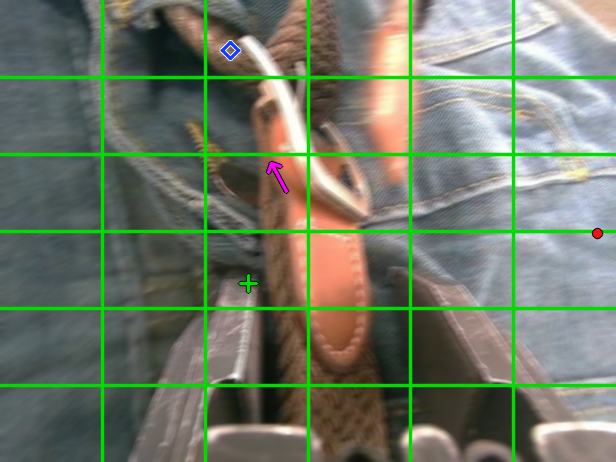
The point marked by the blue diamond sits 3.7 in from the camera.
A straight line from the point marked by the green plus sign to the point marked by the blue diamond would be 2.3 in long.
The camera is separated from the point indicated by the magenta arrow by 3.2 in.
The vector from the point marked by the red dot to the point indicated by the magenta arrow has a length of 4.9 in.
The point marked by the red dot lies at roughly 5.3 in from the camera.
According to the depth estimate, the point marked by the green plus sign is 3.0 in from the camera.
